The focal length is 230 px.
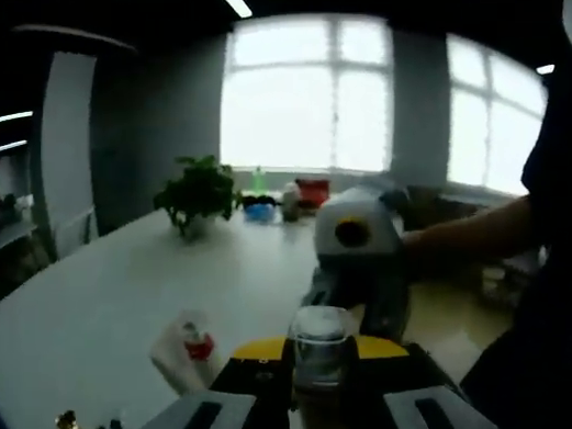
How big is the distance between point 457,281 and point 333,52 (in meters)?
2.747

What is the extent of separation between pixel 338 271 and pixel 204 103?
267.1 cm

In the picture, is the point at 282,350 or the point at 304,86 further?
the point at 304,86

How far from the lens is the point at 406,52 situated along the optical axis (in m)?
1.773

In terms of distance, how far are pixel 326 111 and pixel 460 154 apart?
1.532 metres

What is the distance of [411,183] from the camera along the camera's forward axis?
2.173 metres

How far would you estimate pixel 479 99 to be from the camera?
1701 millimetres

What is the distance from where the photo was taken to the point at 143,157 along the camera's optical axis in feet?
8.514

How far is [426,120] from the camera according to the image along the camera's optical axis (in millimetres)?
1952

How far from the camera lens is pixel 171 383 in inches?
7.27

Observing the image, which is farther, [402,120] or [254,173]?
[402,120]

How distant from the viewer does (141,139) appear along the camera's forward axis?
2.537 meters

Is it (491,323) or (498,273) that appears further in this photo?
(498,273)

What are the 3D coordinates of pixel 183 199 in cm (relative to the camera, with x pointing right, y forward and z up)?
(-42.0, 89.4, 6.7)

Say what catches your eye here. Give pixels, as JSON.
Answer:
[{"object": "clear cap", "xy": [322, 347]}]

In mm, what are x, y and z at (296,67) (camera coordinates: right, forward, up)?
(75, 2082, 1532)

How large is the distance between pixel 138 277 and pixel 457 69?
123.22 inches

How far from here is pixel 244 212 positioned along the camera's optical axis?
4.471 ft
